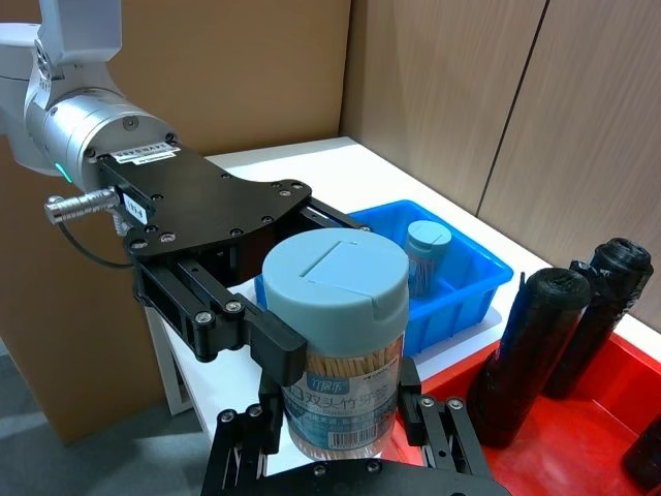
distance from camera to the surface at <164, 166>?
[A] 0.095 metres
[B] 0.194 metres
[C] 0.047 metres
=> [B]
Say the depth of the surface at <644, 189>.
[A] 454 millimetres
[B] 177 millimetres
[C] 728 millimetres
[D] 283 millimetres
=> [A]
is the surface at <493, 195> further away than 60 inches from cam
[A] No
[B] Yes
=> [A]
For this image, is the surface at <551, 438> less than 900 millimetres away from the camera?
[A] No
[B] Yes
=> [B]
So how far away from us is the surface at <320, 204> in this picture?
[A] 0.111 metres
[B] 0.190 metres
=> [B]
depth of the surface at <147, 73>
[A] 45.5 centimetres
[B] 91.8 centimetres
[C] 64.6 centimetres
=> [C]
